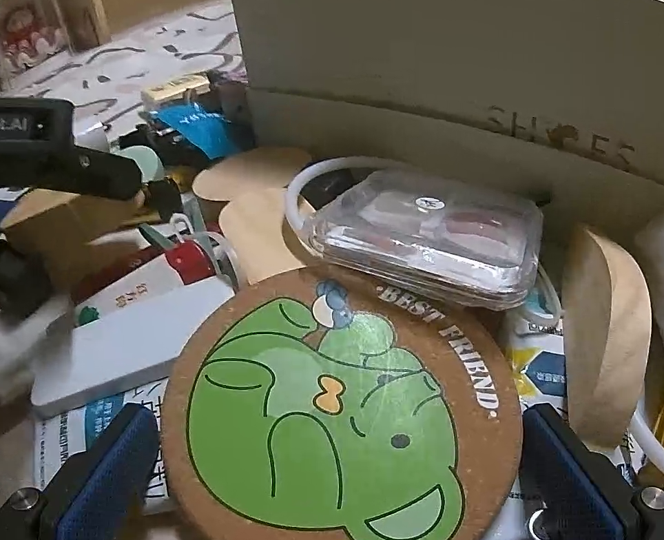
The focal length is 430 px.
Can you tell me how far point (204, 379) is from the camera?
109mm

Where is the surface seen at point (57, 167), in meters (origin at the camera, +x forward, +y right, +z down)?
(0.115, -0.089, -0.034)

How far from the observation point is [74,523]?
60mm

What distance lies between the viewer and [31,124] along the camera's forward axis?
0.099 m

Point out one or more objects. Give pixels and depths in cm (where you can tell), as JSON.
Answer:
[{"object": "clear plastic case", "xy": [426, 239]}, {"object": "round cork coaster", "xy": [344, 439], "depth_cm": 9.7}]

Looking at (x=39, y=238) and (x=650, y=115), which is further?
(x=39, y=238)

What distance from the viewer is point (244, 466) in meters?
0.093

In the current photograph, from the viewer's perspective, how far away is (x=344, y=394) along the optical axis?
0.105 metres

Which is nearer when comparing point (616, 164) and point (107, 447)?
point (107, 447)

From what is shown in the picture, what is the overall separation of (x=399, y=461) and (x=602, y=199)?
12.8 centimetres

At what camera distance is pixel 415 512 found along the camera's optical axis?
0.085 meters

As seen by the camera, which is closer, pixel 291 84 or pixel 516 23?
pixel 516 23

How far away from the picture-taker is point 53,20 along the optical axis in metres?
0.589

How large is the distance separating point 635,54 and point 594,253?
0.244ft

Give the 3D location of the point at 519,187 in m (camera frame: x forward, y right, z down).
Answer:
(0.166, 0.079, -0.035)

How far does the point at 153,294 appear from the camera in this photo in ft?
0.505

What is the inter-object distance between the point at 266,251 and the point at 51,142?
0.087 meters

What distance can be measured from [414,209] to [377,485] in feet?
0.326
